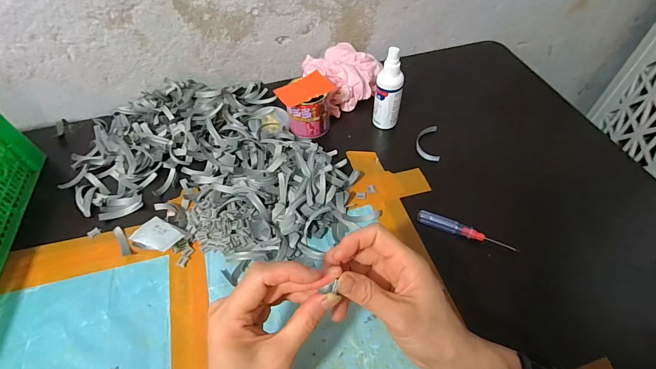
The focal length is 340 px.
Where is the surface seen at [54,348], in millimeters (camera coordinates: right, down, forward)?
(-288, 172, 354)

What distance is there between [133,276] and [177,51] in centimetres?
35.5

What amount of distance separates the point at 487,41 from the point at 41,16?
769 millimetres

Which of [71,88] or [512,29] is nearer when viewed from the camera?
[71,88]

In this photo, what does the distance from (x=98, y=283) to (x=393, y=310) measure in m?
0.351

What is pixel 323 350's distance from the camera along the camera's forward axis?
1.143 feet

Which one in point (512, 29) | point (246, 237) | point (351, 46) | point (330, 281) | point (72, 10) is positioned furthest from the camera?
point (512, 29)

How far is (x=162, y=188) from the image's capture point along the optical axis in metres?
0.477

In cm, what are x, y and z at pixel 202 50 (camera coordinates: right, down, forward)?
(-20.6, -22.0, 55.4)

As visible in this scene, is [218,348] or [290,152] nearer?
[218,348]

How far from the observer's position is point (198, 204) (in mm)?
454

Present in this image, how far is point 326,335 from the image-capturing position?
0.356 meters

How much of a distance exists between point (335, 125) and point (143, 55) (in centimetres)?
32.3

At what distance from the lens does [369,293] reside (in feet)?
0.859

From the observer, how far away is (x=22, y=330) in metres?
0.366

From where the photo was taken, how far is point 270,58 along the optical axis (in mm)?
600

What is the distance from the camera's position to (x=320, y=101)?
0.492m

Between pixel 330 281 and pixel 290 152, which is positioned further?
pixel 290 152

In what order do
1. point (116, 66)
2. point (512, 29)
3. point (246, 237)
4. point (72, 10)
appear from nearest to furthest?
point (246, 237), point (72, 10), point (116, 66), point (512, 29)

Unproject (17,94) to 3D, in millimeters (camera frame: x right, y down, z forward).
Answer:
(-489, -141, 529)

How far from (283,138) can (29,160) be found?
37.6 cm

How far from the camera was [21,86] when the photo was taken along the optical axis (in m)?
0.523

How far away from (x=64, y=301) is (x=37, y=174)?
23.9 centimetres
